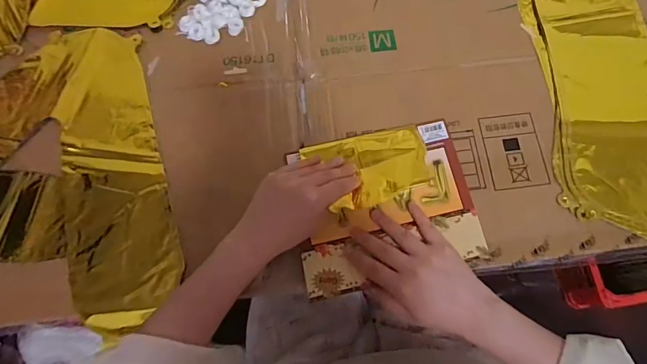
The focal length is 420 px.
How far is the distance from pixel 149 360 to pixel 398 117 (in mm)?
340

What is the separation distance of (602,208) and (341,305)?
0.371 metres

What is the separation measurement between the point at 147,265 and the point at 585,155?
0.495 meters

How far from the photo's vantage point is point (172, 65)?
533mm

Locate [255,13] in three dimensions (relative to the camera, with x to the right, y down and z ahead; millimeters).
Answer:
(-88, -224, 552)

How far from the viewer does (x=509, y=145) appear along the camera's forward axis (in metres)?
0.473

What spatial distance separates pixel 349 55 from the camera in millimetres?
523

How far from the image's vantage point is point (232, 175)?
48.4 cm

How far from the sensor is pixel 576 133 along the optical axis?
1.547ft

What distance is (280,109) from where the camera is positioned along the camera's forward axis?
1.661 feet

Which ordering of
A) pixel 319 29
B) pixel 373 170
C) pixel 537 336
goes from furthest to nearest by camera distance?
pixel 319 29 → pixel 373 170 → pixel 537 336

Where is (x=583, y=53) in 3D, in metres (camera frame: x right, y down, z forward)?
(0.329, -0.163, 0.489)

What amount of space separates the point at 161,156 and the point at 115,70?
0.134 metres

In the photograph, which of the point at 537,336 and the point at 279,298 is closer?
the point at 537,336

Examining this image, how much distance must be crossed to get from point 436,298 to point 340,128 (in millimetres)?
217

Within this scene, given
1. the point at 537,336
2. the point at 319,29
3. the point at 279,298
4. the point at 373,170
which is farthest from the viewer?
the point at 279,298

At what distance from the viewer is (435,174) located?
18.35 inches

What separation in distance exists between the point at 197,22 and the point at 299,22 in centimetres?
13.0

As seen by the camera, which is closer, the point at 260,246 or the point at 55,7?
the point at 260,246

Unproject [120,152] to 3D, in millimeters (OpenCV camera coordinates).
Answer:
(-225, -36, 499)

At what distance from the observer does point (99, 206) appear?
487 millimetres

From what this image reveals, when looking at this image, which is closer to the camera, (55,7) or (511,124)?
(511,124)

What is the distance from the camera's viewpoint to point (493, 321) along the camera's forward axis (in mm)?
381
